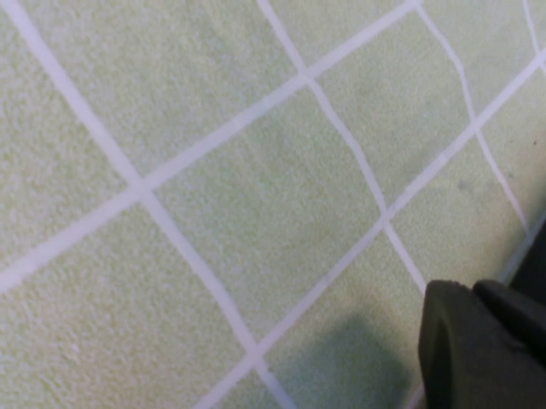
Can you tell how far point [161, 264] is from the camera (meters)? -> 0.092
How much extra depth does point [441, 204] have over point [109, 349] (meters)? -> 0.051
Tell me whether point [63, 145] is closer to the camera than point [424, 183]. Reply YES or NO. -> YES.
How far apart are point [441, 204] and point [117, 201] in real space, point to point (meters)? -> 0.086
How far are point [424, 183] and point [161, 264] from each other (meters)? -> 0.074
